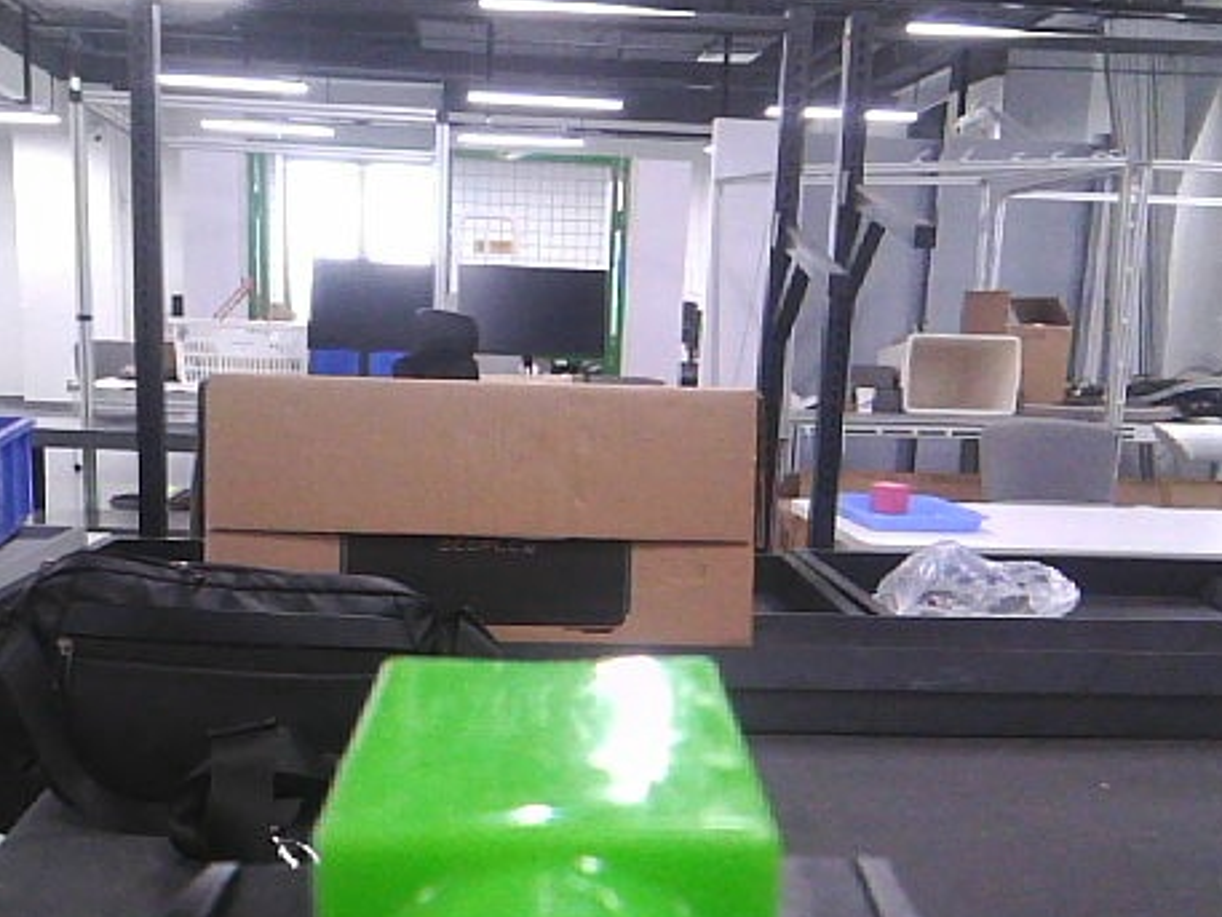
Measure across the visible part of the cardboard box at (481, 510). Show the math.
Real span ≈ 44.8 cm
Endpoints: (206, 502), (751, 518)
Span in the image = sqrt((751 - 206)^2 + (518 - 502)^2) = 545 px
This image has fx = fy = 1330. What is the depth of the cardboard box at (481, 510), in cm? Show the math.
Depth = focal length * real span / span in the image = 1330 * 44.8 / 545 = 109.3 cm
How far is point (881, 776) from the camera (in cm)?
102.0
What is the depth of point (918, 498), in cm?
258.2
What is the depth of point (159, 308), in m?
1.995
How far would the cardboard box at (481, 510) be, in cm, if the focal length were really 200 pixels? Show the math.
Depth = focal length * real span / span in the image = 200 * 44.8 / 545 = 16.4 cm
